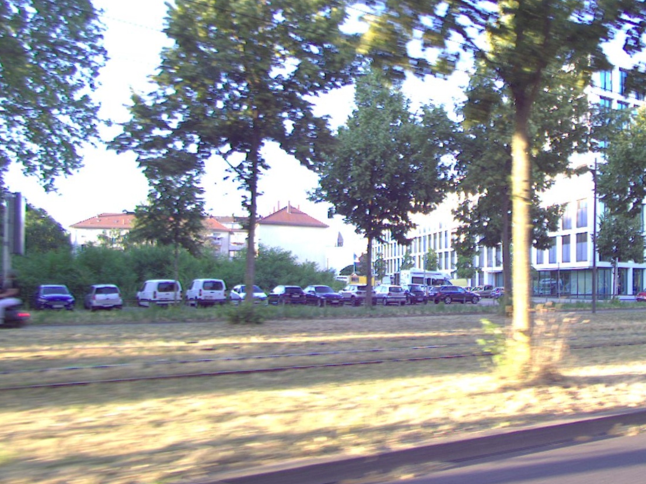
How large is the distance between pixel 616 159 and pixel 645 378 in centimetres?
2215

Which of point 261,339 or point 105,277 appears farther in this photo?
point 105,277

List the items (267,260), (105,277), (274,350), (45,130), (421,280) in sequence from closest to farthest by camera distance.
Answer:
(274,350), (45,130), (105,277), (421,280), (267,260)

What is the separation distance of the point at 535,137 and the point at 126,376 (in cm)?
620

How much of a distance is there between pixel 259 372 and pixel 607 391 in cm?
460

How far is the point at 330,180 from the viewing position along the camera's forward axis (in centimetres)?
2953

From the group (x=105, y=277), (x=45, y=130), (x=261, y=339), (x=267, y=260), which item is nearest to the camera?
(x=261, y=339)

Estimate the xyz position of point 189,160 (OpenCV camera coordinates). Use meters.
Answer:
(-3.55, -2.10, 16.16)

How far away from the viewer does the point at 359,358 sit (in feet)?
30.7

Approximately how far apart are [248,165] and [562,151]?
1216 centimetres

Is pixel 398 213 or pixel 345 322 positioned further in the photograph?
pixel 398 213

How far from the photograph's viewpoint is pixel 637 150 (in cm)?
2508

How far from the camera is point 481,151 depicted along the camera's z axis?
66.0 ft

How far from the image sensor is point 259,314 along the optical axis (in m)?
16.2

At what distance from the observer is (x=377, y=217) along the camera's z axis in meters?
31.4

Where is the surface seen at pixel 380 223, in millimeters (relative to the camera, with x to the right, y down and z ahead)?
(3193, -960, 31146)

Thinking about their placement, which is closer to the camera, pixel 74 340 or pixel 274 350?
pixel 274 350

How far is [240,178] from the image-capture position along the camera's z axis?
55.4 feet

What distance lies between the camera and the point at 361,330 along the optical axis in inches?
556

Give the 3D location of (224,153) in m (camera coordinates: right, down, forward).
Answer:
(-3.09, -2.72, 19.15)

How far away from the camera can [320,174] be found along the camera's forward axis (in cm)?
2891

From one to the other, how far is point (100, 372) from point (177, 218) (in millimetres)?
19827

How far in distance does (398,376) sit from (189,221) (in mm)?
21267
